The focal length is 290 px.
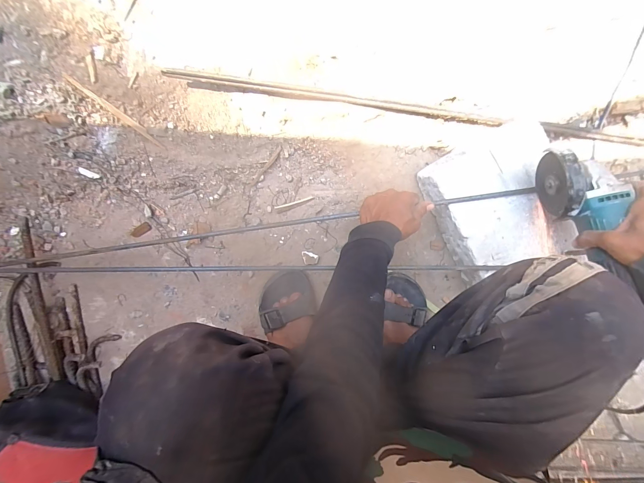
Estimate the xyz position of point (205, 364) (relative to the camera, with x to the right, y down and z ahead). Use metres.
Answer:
(-0.083, 0.087, 0.204)

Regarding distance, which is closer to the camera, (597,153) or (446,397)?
(446,397)

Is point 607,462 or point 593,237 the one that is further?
point 607,462

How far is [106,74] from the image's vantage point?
1.513 feet

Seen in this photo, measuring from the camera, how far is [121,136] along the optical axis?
1.605ft

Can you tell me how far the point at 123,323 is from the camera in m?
0.56

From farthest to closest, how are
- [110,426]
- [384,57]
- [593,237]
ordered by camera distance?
[384,57] > [593,237] > [110,426]

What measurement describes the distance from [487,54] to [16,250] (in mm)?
901

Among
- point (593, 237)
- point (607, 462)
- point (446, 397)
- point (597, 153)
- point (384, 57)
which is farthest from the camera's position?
point (607, 462)

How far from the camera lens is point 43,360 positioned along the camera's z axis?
53.6cm

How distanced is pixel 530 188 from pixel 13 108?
84.4cm

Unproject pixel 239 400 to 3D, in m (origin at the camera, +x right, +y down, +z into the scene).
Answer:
(-0.061, 0.117, 0.211)

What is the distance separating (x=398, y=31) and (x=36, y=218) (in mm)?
707

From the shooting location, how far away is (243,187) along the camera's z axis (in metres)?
0.55

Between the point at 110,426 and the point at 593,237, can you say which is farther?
the point at 593,237

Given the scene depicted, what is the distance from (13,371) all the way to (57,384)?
97 millimetres

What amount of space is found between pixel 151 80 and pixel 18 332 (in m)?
0.51

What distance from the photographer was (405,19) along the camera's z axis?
0.49 m

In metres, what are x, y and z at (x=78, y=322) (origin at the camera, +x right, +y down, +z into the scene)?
(-0.460, 0.154, 0.543)

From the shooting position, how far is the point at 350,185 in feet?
1.88

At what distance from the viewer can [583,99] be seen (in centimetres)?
56.9

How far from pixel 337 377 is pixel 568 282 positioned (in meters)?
0.22

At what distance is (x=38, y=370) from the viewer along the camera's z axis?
0.54 m
